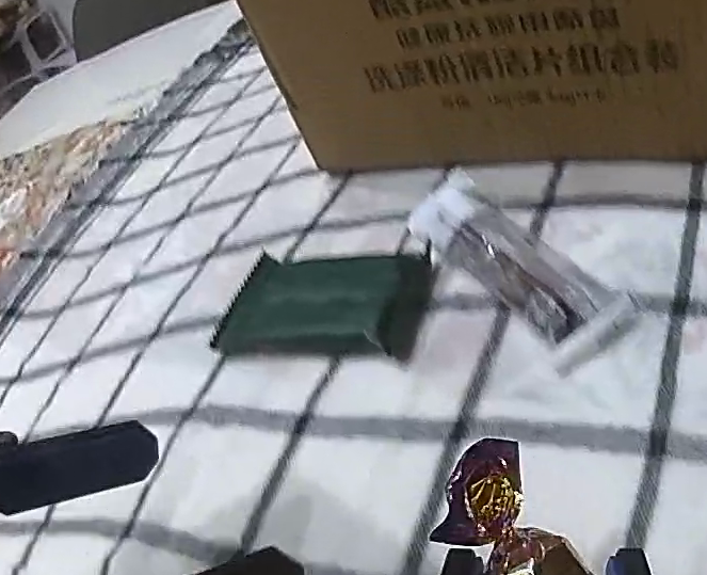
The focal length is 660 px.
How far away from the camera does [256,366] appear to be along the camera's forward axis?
26.6 centimetres

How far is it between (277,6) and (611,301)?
190 millimetres

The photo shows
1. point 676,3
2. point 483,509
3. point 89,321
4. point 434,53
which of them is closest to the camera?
point 483,509

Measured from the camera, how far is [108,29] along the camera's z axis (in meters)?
1.04

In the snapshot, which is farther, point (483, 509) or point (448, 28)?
point (448, 28)

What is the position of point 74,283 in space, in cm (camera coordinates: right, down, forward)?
(-18.7, -0.9, 40.9)

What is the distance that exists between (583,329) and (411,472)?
0.236ft

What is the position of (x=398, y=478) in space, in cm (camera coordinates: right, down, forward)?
(1.3, 5.9, 20.0)

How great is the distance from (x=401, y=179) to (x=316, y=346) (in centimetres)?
10.5

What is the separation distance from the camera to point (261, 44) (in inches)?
11.59

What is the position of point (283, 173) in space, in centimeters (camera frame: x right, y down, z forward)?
(-4.2, -6.5, 37.5)

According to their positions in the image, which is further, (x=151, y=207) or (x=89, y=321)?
(x=151, y=207)

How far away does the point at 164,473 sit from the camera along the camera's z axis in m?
0.25

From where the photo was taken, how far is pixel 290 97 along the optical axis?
0.31 meters

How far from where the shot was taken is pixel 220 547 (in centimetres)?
21.1

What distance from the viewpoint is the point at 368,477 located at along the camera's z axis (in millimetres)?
205

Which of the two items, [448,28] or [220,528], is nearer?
[220,528]

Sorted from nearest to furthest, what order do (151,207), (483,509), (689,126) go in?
(483,509)
(689,126)
(151,207)

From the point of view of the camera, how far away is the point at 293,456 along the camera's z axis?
22.5cm

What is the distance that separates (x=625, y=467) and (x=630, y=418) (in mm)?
17

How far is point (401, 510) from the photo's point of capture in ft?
0.63

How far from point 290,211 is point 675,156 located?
18.9cm

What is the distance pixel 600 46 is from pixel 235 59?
451mm
